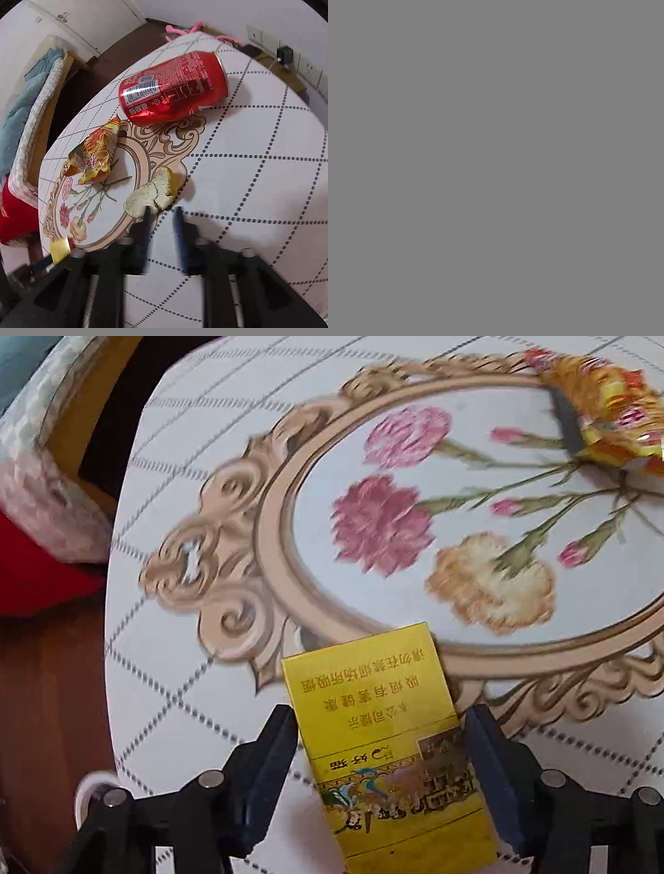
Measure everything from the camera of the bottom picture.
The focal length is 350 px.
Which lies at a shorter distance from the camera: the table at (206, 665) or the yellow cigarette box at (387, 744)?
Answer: the yellow cigarette box
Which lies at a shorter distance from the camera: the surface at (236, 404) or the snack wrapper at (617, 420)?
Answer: the snack wrapper at (617, 420)
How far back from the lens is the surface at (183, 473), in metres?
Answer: Roughly 0.178 metres from the viewpoint.
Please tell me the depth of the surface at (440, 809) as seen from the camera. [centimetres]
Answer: The camera is 9.4 centimetres from the surface at (440, 809).
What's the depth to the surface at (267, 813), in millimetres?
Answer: Its depth is about 74 millimetres.
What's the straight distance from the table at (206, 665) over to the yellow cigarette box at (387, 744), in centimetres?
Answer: Somewhere around 8.5 centimetres.
